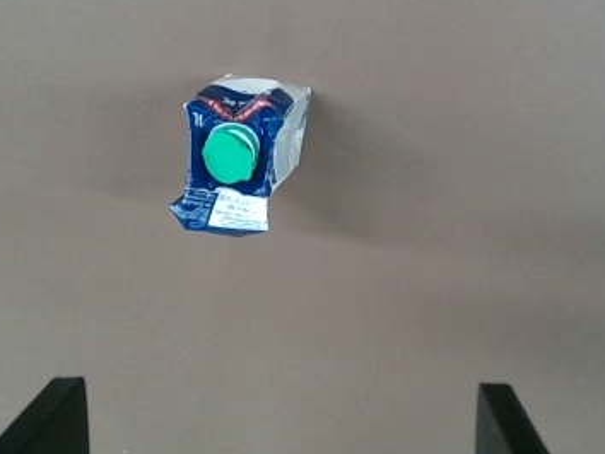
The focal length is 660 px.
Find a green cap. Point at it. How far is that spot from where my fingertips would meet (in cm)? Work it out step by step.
Where the fingertips would meet: pixel (288, 398), depth ≈ 16.4 cm
Green cap: pixel (231, 151), depth ≈ 38.1 cm
Forward = object depth - fingertip depth = 38.1 - 16.4 = 21.7 cm
Right of the fingertips ≈ -4.7 cm
Down from the fingertips ≈ -6.4 cm
Distance = √(forward² + right² + down²) = √(21.7² + (-4.7)² + (-6.4)²) = 23.1 cm
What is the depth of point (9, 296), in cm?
63.0
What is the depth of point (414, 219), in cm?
59.7
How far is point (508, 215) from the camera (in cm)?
59.4
